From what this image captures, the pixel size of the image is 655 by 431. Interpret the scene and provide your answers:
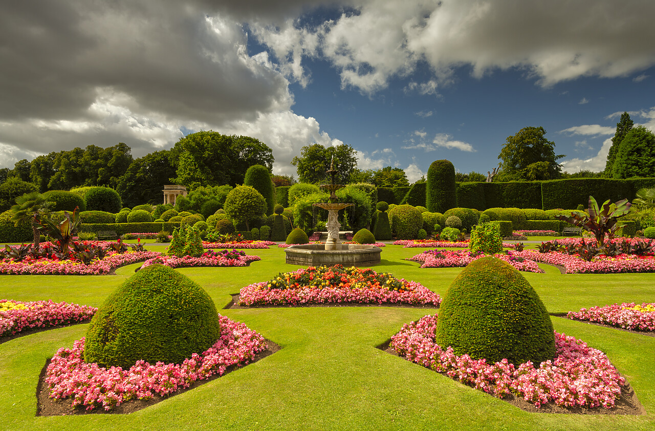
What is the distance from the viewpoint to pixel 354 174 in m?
47.1

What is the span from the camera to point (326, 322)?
17.3ft

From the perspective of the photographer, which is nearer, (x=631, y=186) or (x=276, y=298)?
(x=276, y=298)

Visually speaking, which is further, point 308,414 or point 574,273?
point 574,273

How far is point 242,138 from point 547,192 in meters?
40.5

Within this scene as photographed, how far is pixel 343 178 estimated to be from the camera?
161 feet

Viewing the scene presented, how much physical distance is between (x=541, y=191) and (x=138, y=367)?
123 ft

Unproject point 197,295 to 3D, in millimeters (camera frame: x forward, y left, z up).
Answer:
(3580, 1473, -904)

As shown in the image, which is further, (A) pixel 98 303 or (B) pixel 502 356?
(A) pixel 98 303

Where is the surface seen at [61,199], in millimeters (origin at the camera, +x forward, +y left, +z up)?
(24516, 20674, 1254)

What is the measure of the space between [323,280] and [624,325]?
17.5 feet

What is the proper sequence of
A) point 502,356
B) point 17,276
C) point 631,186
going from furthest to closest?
point 631,186 → point 17,276 → point 502,356

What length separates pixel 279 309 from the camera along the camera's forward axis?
617 cm

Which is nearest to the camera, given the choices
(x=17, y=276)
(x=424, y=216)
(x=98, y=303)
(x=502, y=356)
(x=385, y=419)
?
(x=385, y=419)

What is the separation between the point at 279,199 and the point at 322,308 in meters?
33.4

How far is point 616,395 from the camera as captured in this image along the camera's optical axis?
9.85 ft

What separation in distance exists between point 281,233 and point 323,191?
7.82 m

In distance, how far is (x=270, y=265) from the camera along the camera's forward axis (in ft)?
39.3

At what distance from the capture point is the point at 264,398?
2.97 m

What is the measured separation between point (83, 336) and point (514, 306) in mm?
5694

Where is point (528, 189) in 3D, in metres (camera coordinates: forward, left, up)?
(32.62, -20.79, 2.73)

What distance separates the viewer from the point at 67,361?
346 cm

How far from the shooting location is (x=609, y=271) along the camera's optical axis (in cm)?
996
